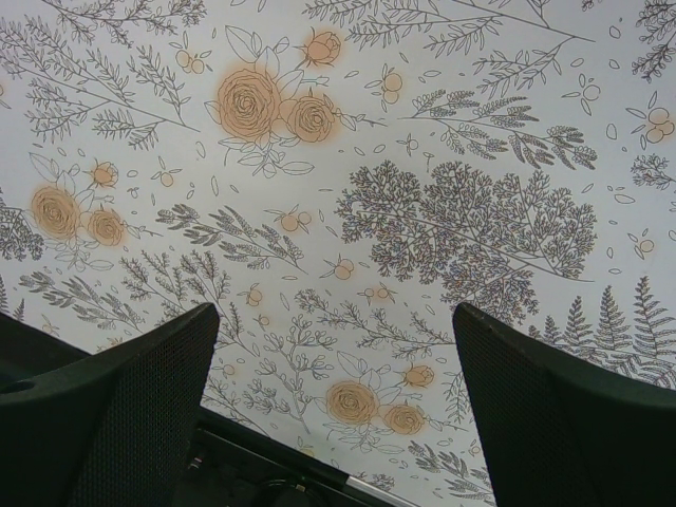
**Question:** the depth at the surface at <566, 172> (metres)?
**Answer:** About 0.235 metres

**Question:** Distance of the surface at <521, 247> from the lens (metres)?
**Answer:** About 0.252 metres

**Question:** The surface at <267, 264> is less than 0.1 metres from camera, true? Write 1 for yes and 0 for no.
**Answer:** 0

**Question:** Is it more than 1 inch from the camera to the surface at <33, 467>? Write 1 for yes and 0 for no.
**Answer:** 1

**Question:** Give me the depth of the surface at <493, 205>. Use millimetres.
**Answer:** About 247 millimetres

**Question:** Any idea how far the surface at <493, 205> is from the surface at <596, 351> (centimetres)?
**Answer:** About 11.8 centimetres

